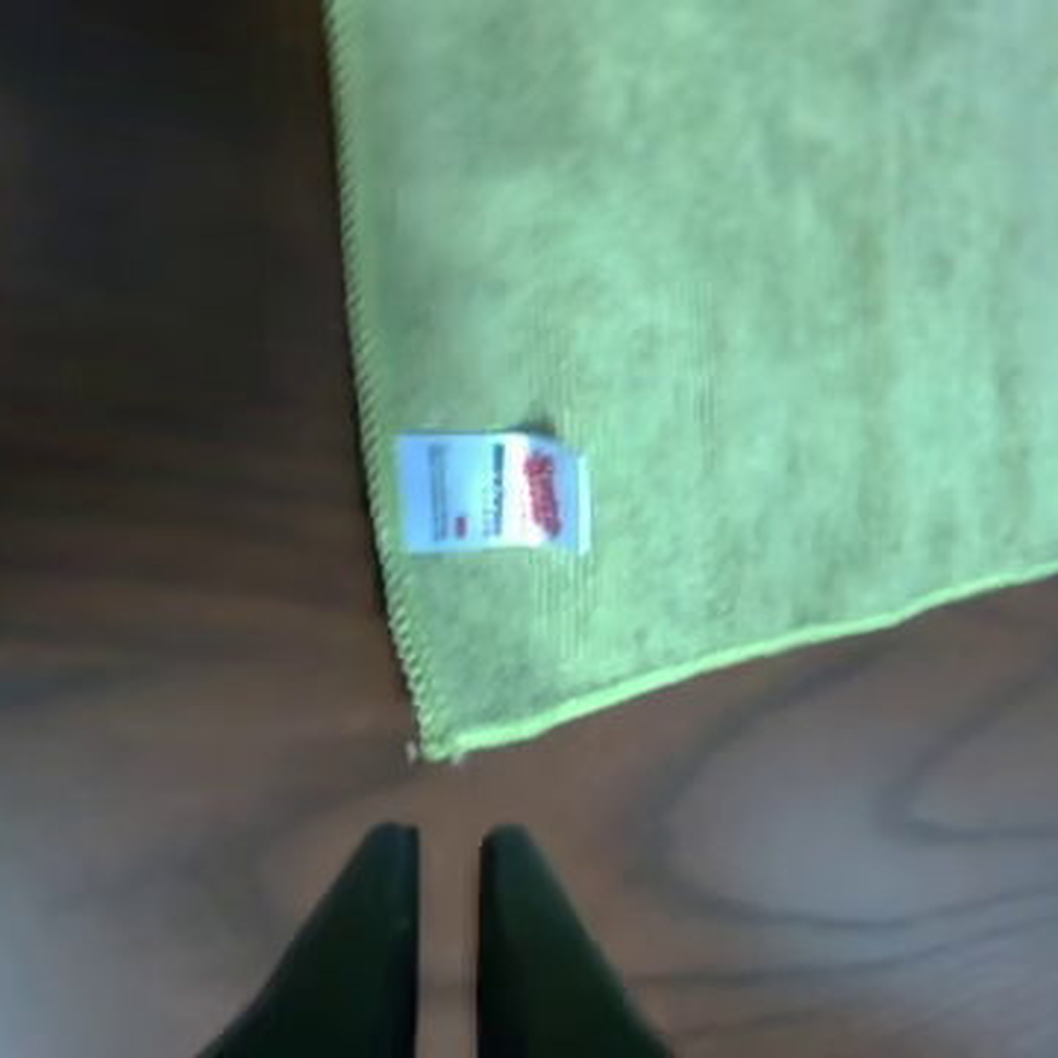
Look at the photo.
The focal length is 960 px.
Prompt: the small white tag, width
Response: 2.2 cm

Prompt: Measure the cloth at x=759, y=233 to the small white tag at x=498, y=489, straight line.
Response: 9.2 cm

